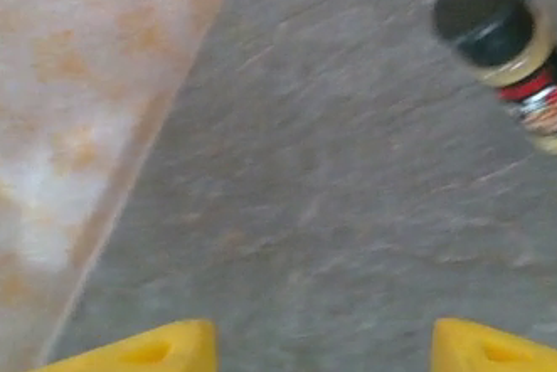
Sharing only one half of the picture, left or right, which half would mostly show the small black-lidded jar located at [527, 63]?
right
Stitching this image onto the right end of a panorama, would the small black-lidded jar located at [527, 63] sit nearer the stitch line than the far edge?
no
